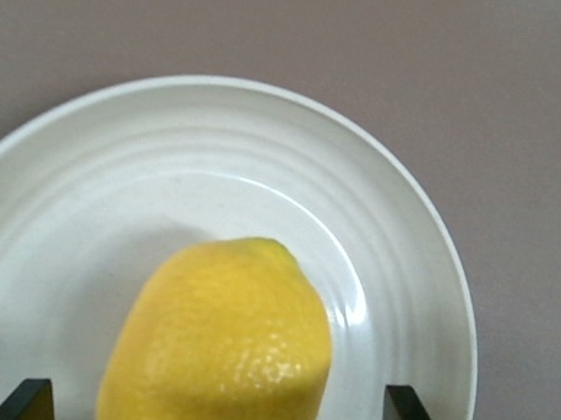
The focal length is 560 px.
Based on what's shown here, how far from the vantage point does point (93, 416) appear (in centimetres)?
18.1

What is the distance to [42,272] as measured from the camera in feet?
0.575

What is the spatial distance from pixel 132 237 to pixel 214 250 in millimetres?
43

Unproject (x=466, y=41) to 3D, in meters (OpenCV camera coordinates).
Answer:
(0.080, -0.073, 0.244)

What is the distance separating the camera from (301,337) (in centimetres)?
14.8

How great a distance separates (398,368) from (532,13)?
0.170 m

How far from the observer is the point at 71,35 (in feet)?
0.616

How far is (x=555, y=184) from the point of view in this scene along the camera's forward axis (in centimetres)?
26.1

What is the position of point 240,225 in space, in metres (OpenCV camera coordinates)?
(-0.014, 0.006, 0.199)

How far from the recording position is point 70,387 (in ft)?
0.587

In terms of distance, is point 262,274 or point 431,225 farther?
point 431,225

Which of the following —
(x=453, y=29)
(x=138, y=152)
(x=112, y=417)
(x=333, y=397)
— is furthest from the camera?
(x=453, y=29)

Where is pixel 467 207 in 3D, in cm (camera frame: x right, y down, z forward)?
(8.0, -0.1, 24.4)

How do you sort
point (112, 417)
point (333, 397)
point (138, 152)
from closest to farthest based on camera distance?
point (112, 417) → point (138, 152) → point (333, 397)

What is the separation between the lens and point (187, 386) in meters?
0.137

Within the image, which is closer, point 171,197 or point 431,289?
point 171,197

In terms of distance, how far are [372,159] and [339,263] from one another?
4.1cm

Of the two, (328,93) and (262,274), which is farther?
(328,93)

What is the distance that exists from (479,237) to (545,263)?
39 millimetres

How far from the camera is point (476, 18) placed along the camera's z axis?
246 millimetres

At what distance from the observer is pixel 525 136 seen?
0.255 m

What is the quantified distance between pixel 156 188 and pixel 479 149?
0.142 meters

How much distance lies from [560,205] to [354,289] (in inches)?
4.53
